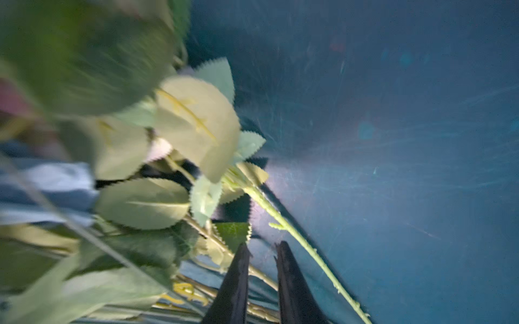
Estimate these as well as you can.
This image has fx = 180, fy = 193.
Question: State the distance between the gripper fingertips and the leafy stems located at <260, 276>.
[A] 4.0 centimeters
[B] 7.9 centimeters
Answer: B

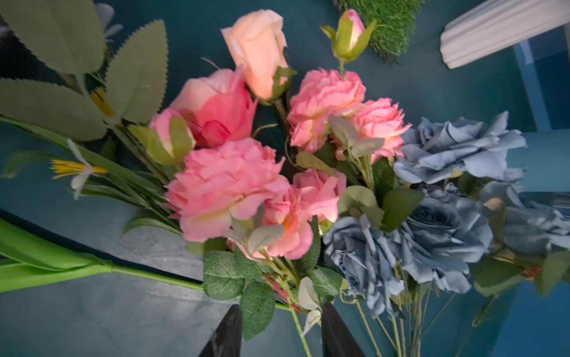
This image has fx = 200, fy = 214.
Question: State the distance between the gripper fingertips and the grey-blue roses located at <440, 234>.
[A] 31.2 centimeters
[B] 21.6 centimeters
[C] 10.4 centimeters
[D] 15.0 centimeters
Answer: D

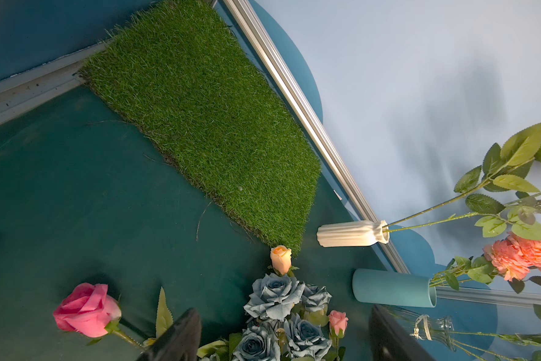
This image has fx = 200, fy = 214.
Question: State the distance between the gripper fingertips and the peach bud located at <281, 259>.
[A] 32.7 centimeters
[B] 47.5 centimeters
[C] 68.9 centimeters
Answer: A

